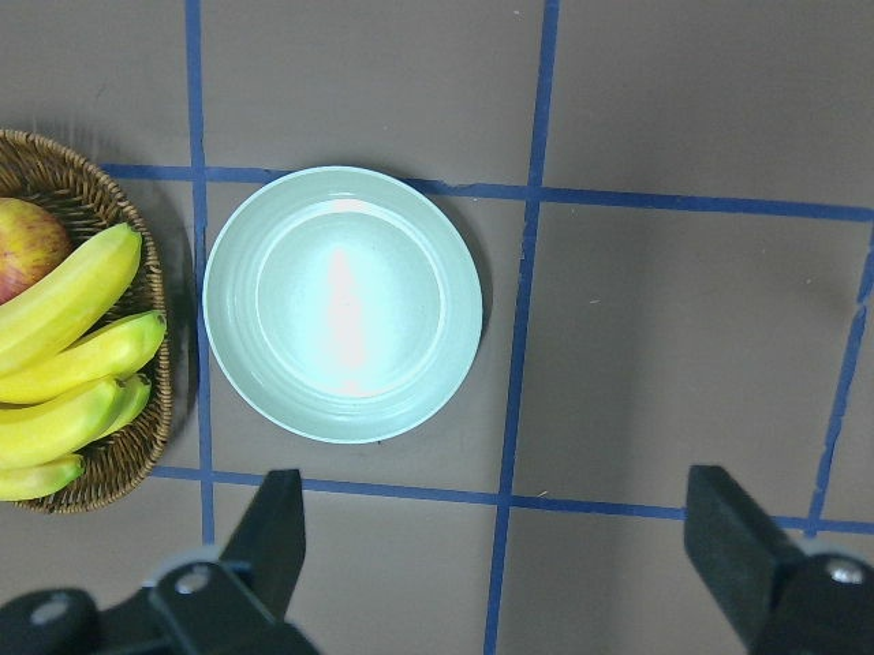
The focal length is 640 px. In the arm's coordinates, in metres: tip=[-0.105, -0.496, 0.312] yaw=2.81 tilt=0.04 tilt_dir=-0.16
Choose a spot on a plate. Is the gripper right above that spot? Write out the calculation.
Plate: pixel (344, 296)
Going straight down, the gripper lands at: (488, 288)
Offset right in the picture ≈ -0.103 m
Offset up in the picture ≈ -0.004 m
Picture right, in the arm's axes = (cos(yaw), sin(yaw)) = (cos(2.81), sin(2.81)) = (-0.946, 0.326)
Picture up, in the arm's axes = (-sin(yaw), cos(yaw)) = (-0.326, -0.946)
Move = offset right × picture right + offset up × picture up = -0.103 × (-0.946, 0.326) + (-0.004) × (-0.326, -0.946) = (0.099, -0.030) m
Goal = tip + move = (-0.105, -0.496) + (0.099, -0.030) = (-0.006, -0.526) m
Distance to move = √(0.099² + (-0.030)²) = 0.103 m
Lined up (within 0.02 m)? 0.103 ≥ 0.02, so no
